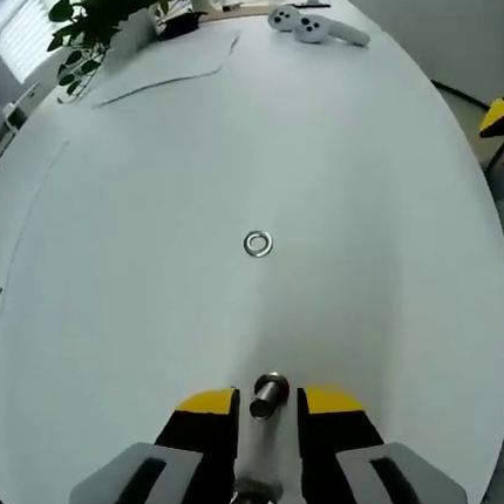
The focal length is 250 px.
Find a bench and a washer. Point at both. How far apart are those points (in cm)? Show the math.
Bench: pixel (109, 287), depth ≈ 17.7 cm
Washer: pixel (258, 243), depth ≈ 17.2 cm
Gap across the image ≈ 12.8 cm
Depth gap = 17.7 - 17.2 = 0.5 cm
Total distance = √(gap across the image² + depth gap²) = √(12.8² + 0.5²) = 12.8 cm
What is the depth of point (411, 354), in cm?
13.8
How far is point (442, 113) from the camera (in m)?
0.198
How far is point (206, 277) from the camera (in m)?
0.170
